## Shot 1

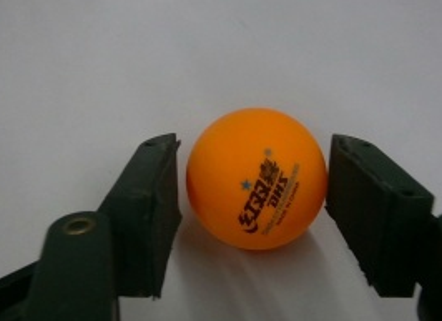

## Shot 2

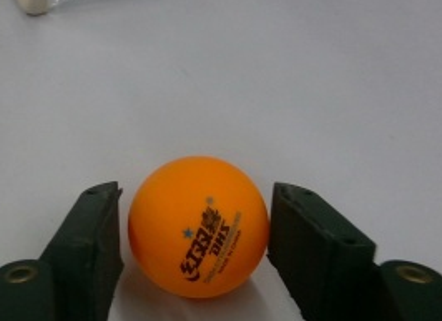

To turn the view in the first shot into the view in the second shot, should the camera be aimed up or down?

Up

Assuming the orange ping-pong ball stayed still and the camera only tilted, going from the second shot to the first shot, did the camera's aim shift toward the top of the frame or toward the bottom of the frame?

Toward the bottom of the frame

